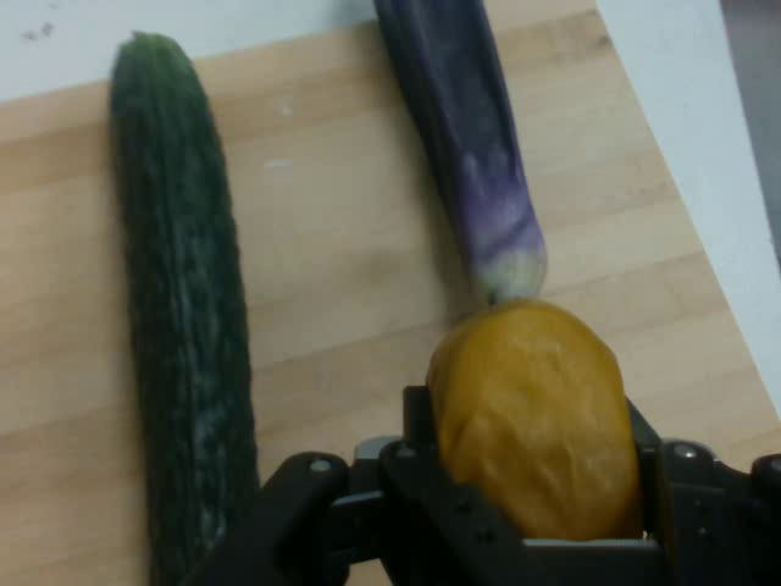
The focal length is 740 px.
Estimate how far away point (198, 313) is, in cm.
24.2
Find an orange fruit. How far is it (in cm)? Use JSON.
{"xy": [535, 414], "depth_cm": 14.1}
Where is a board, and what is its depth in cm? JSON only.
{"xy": [343, 305], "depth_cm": 27.6}
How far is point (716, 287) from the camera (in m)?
0.281
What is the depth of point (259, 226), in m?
0.285
